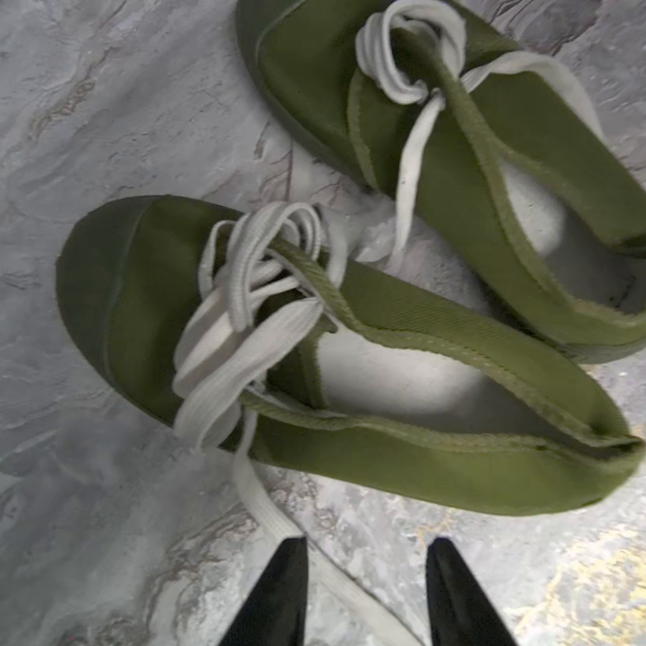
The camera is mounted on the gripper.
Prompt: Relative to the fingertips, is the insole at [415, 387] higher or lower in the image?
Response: In the image, the insole at [415, 387] appears higher than the fingertips.

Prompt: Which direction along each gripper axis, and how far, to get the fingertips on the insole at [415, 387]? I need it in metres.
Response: The TCP reaches the insole at [415, 387] after a tool-frame translation of 0.024 metres right, 0.026 metres down and 0.111 metres forward.

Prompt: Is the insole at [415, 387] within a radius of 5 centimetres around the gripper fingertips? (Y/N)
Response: N

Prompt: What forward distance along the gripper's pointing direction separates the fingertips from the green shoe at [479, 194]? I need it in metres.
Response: Along the tool axis, the green shoe at [479, 194] sits beyond the tool tip by 0.097 metres.

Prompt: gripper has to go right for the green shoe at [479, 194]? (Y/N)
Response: Y

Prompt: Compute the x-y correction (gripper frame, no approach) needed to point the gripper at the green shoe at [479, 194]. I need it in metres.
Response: Aligning the claw with the green shoe at [479, 194] in the gripper frame takes 0.042 metres right and 0.065 metres up.

